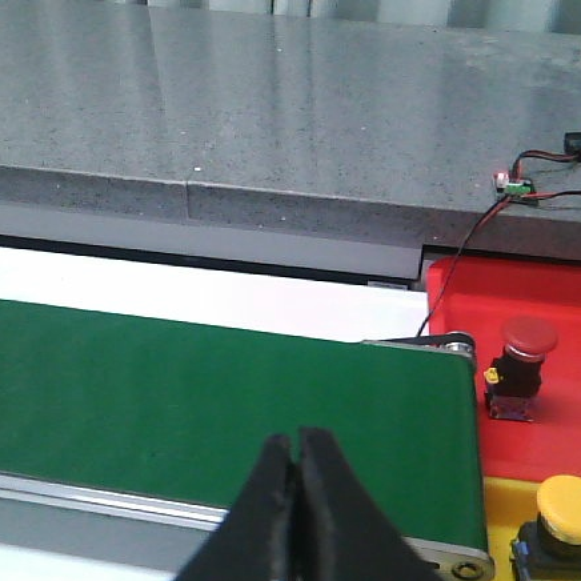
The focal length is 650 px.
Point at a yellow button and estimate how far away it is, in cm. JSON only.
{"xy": [576, 509], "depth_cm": 34.2}
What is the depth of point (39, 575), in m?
0.392
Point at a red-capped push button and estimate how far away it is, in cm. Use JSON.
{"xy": [531, 339], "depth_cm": 45.3}
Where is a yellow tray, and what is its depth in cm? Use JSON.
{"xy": [511, 499], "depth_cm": 41.4}
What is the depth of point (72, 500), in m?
0.362
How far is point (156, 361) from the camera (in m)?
0.437
